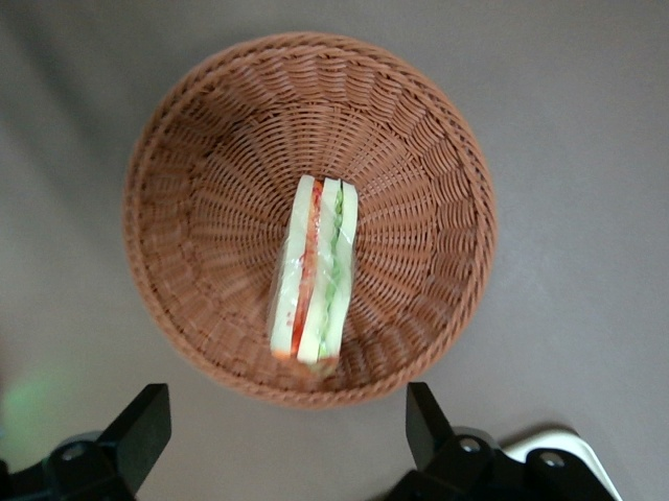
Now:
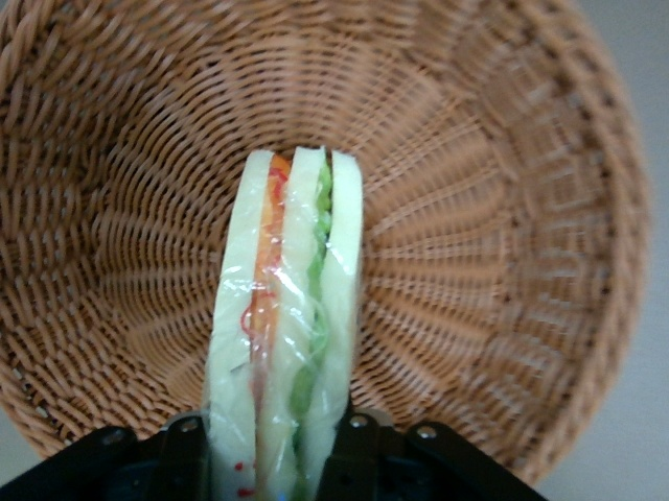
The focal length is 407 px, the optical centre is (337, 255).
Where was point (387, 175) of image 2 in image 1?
[367, 193]
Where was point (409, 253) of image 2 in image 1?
[374, 238]
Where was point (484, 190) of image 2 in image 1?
[422, 208]
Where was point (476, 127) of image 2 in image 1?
[422, 172]
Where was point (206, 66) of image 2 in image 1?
[272, 115]
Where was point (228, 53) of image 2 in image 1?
[286, 110]
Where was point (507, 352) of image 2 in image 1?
[423, 302]
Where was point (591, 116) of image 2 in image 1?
[470, 182]
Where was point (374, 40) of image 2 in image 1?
[370, 115]
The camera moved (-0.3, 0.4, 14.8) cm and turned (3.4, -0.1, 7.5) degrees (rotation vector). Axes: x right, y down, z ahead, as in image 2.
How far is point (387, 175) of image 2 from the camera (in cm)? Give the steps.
Match in image 1: (367, 193)
Lens distortion: small
Without the rotation = (367, 193) rotated by (-3.4, 0.1, -7.5) degrees = (361, 214)
Parallax in y = 214 − 175 = 39 px
Pixels from centre = 214 − 255 = -41 px
Depth = (focal length × move down − pixels from centre × move ahead) ÷ parallax = (407 × 0.4 − (-41) × 14.8) ÷ 39 = (162.8 − (-606.8)) ÷ 39 = 769.6 ÷ 39 = 19.7 cm
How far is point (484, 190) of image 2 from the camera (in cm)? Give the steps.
Match in image 1: (422, 208)
Lens distortion: small
Without the rotation = (422, 208) rotated by (-3.4, 0.1, -7.5) degrees = (417, 222)
Parallax in x = 417 − 484 = -67 px
Pixels from centre = 417 − 337 = 80 px
Depth = (focal length × move right − pixels from centre × move ahead) ÷ parallax = (407 × (-0.3) − 80 × 14.8) ÷ (-67) = (-122.1 − 1184) ÷ (-67) = -1306.1 ÷ (-67) = 19.5 cm
